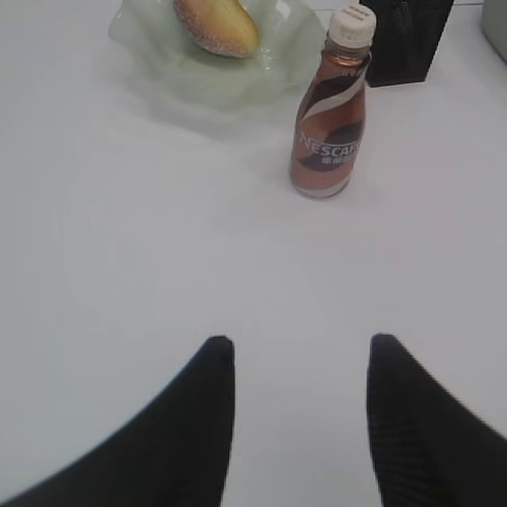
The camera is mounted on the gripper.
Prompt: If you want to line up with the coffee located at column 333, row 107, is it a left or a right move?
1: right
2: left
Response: 1

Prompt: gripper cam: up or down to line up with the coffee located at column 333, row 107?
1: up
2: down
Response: 1

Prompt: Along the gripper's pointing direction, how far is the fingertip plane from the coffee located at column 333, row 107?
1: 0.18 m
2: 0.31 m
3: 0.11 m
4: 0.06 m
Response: 2

